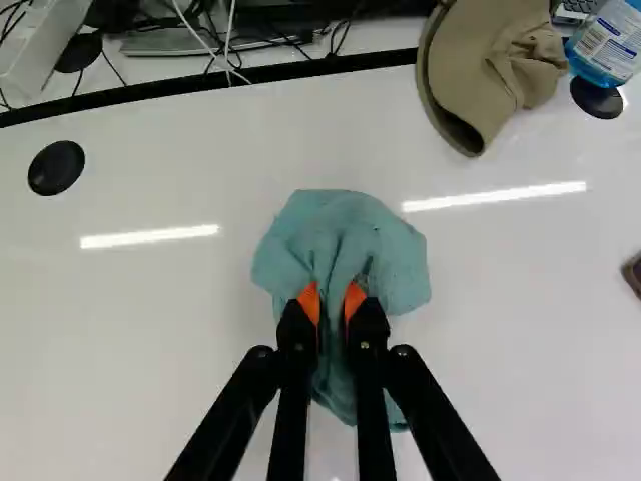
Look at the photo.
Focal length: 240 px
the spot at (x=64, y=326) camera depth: 0.279 m
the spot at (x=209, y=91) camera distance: 0.359 m
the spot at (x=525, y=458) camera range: 0.248 m
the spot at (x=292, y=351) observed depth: 0.117 m
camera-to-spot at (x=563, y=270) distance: 0.296 m
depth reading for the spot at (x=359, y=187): 0.324 m
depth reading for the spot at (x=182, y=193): 0.320 m
